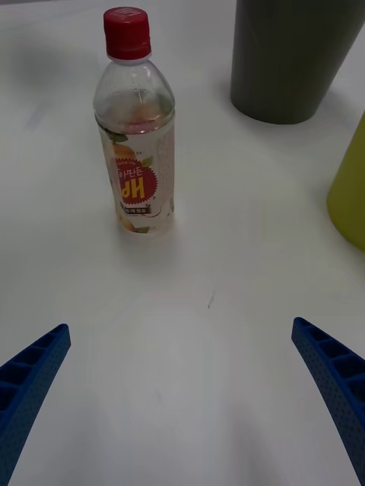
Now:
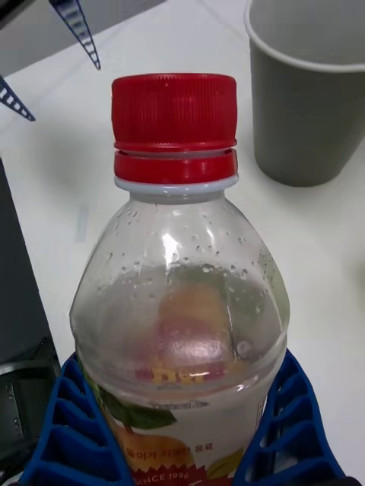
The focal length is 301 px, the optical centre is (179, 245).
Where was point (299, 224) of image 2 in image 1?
[264, 147]
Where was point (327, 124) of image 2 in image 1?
[302, 19]
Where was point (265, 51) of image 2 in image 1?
out of view
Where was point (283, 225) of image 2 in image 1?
[248, 146]
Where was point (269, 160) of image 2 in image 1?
[243, 86]
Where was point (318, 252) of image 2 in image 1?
[280, 170]
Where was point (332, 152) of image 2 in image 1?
[304, 70]
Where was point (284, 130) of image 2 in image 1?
[261, 33]
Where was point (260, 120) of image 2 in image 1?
[240, 32]
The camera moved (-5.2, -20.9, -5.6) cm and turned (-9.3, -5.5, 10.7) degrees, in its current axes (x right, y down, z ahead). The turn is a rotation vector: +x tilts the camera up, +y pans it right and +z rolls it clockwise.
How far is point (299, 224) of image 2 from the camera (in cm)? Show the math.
Same point in image 1: (264, 147)
Lens distortion: small
Corrected for the turn = (264, 147) rotated by (9.3, 5.5, -10.7) degrees = (277, 66)
Disparity in y = 66 - 224 = -158 px
Pixels from centre = 66 - 245 = -179 px
Depth = (focal length * move down - pixels from centre * move ahead) / disparity = (301 * (-20.9) - (-179) * (-5.6)) / (-158) = (-6290.9 - 1002.4) / (-158) = -7293.3 / (-158) = 46.2 cm
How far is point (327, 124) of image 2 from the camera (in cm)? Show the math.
Same point in image 1: (302, 19)
Lens distortion: too large to triangulate
Depth: about 34.9 cm
